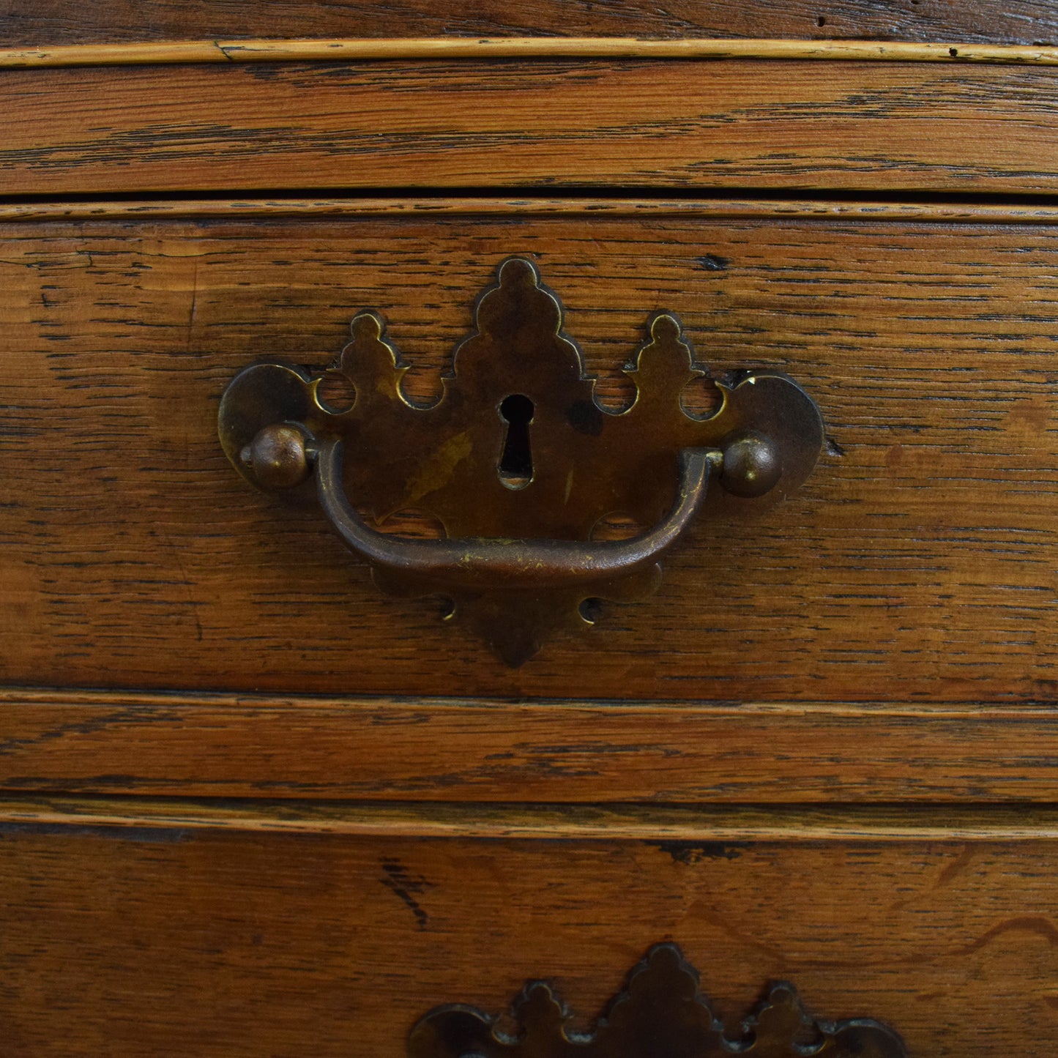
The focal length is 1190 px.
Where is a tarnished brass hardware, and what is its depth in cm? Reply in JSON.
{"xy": [520, 460], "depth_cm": 23.4}
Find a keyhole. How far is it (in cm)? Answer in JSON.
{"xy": [516, 441], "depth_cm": 23.3}
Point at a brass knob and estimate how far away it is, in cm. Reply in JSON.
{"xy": [277, 456], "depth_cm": 21.8}
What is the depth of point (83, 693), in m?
0.242
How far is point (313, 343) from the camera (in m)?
0.226
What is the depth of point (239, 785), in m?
0.245
